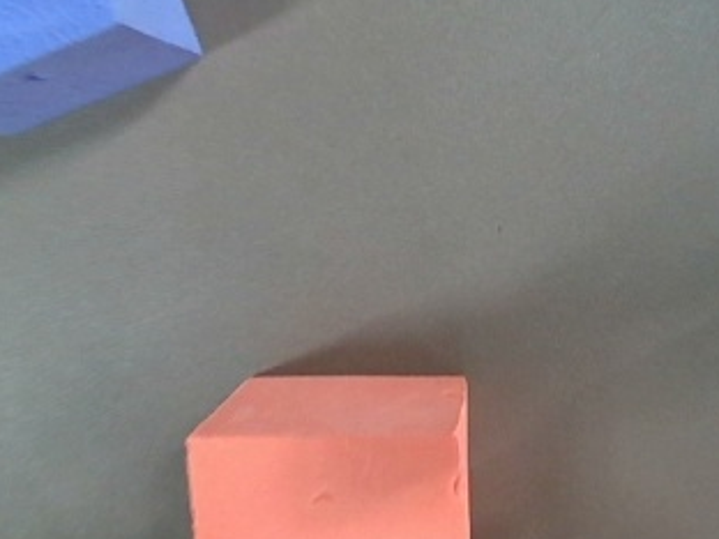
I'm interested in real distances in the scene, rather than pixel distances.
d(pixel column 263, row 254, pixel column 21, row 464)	9.7 centimeters.
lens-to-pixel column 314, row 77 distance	24.5 centimeters.
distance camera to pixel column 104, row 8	18.9 centimeters.
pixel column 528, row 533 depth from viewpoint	25.1 centimeters.
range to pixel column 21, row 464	26.9 centimeters.
